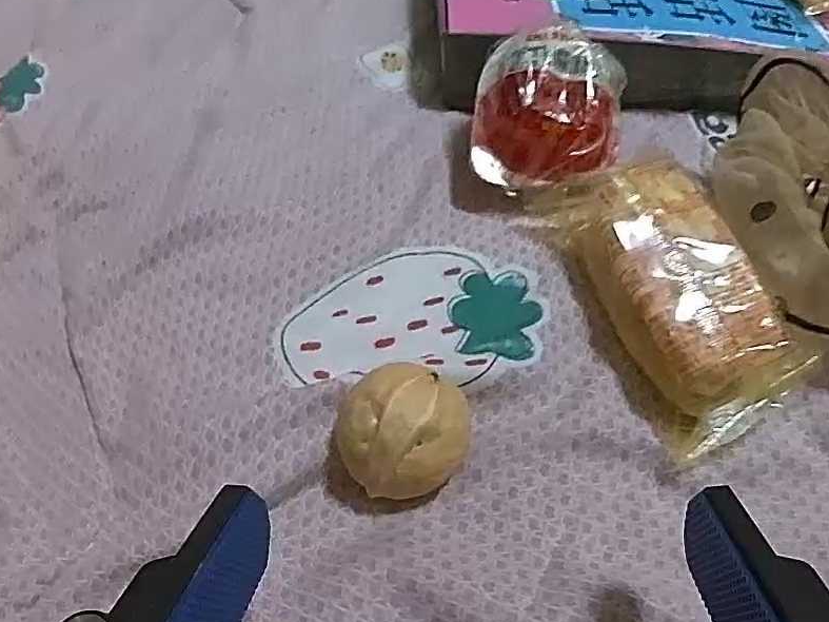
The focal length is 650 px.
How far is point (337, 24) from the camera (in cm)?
29.7
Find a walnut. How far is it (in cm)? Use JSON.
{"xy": [401, 432], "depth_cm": 15.2}
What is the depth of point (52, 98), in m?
0.250
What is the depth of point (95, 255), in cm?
20.1
